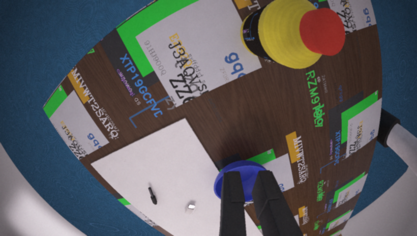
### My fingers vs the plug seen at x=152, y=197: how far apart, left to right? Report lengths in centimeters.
left: 14.2 cm

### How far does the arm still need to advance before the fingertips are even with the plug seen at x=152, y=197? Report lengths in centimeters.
12.6 cm

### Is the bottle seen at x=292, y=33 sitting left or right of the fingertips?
right

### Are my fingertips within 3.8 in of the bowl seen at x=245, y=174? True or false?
false

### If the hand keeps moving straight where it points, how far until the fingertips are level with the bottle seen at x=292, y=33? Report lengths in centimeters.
3.5 cm

